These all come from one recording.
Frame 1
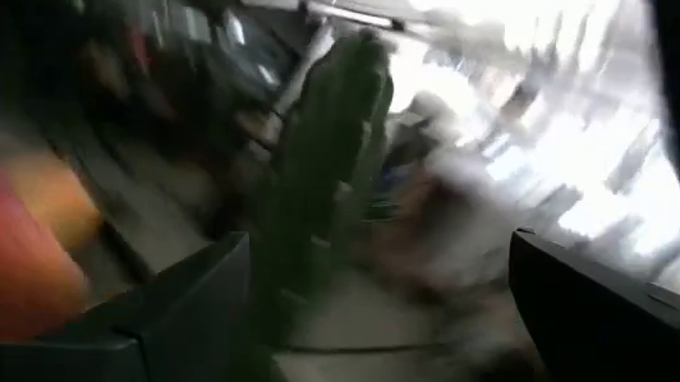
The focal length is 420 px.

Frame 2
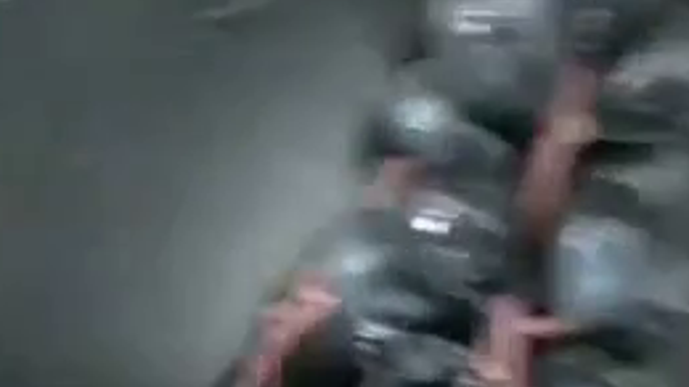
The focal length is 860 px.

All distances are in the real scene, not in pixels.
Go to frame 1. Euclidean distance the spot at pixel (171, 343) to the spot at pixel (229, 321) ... 2.5 centimetres.
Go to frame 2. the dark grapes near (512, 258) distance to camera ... 9.9 centimetres.
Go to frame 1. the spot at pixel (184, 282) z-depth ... 7.7 centimetres.
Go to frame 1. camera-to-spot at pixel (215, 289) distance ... 8.4 centimetres.
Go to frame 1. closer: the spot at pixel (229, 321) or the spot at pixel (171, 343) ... The spot at pixel (171, 343).
